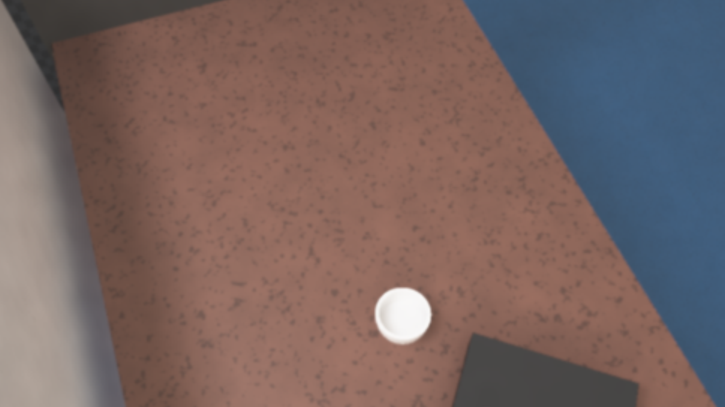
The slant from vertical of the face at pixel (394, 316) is 90 degrees.
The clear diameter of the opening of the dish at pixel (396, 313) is 6 cm.
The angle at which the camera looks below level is 59 degrees.
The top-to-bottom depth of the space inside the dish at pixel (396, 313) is 3 cm.
